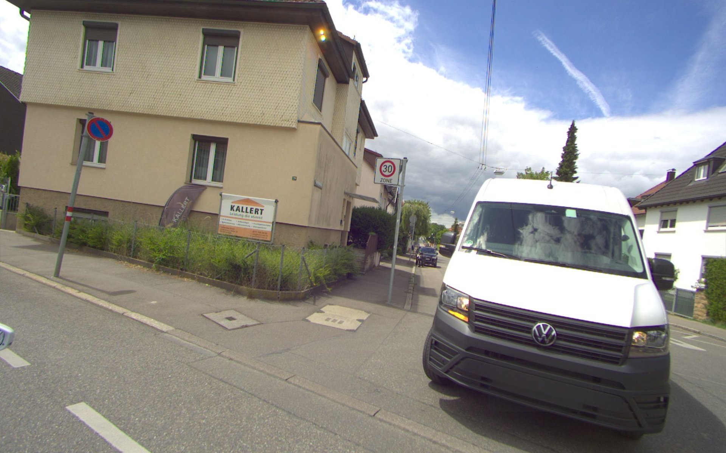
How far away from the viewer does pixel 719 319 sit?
1367cm

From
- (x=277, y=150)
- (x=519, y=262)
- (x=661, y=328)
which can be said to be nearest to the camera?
(x=661, y=328)

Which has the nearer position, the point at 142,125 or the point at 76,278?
the point at 76,278

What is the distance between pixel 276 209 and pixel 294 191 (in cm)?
136

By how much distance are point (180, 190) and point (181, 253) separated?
3480 mm

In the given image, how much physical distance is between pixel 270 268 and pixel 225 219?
10.4ft

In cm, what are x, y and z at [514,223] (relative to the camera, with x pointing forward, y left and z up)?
(541, -217, 18)

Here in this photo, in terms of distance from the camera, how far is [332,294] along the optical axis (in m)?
8.32

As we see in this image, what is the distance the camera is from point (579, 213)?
4.19 meters

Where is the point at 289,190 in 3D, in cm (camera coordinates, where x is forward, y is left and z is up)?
(1050, 211, 125)

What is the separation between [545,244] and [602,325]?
2418 mm

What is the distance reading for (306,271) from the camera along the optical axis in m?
7.83

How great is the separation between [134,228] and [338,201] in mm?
6673

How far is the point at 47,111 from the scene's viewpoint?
11.6 meters

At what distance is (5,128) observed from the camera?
26.7 metres

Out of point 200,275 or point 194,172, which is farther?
point 194,172

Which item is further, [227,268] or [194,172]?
[194,172]

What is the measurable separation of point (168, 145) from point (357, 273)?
672 centimetres

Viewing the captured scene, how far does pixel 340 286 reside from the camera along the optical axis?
32.3 ft

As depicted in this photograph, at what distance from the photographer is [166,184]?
1100 cm

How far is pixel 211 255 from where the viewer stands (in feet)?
24.6

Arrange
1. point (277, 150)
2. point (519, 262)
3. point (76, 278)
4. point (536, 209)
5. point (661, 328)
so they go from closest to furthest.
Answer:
point (661, 328) < point (519, 262) < point (536, 209) < point (76, 278) < point (277, 150)

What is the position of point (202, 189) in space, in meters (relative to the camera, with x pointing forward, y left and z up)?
(10.82, 4.69, 1.32)
